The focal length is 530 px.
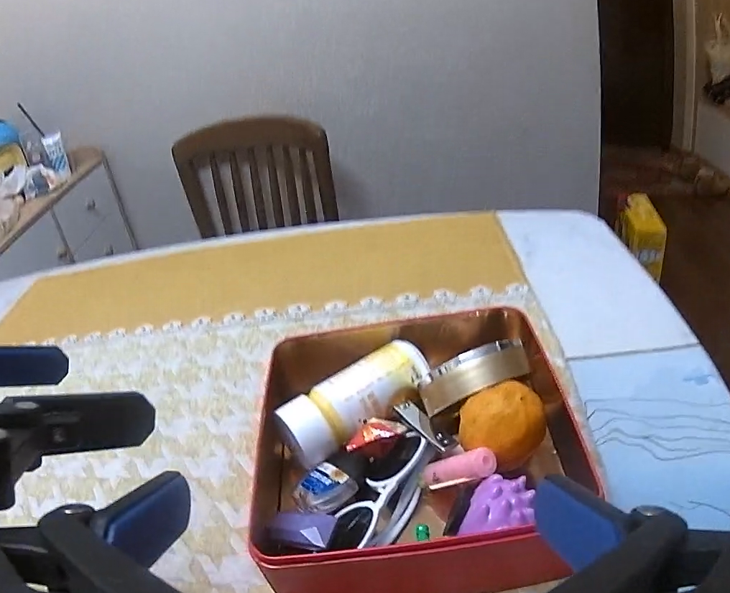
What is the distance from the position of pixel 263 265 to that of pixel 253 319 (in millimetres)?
105

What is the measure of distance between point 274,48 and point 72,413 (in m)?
1.173

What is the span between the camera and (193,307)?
551 mm

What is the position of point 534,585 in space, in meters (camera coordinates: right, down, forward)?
(0.093, 0.155, 0.249)

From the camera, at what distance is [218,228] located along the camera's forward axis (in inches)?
54.21

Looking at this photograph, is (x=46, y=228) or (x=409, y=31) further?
(x=409, y=31)

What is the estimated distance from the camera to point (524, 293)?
479mm

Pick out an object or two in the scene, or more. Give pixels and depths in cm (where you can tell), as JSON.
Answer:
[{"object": "red tin box", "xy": [398, 571], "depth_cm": 23.1}, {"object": "purple spiky ball", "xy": [499, 499], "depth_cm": 24.5}, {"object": "cluttered sideboard", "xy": [16, 202], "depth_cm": 96.0}, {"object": "pink stick", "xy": [460, 467], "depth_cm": 27.5}, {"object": "wooden chair", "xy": [259, 176], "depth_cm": 126.5}, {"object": "green pawn", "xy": [421, 532]}]

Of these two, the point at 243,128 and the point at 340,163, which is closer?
the point at 243,128

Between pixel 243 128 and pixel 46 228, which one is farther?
pixel 243 128

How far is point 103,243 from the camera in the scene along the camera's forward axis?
122.2cm

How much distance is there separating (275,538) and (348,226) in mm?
444

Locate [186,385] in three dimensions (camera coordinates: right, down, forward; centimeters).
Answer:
(-15.5, 7.5, 44.3)

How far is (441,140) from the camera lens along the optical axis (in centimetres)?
125.0

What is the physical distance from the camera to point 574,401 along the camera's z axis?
361 mm

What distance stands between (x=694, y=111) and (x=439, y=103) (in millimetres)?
2121

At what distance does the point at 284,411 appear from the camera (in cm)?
32.4

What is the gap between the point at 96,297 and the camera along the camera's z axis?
616mm
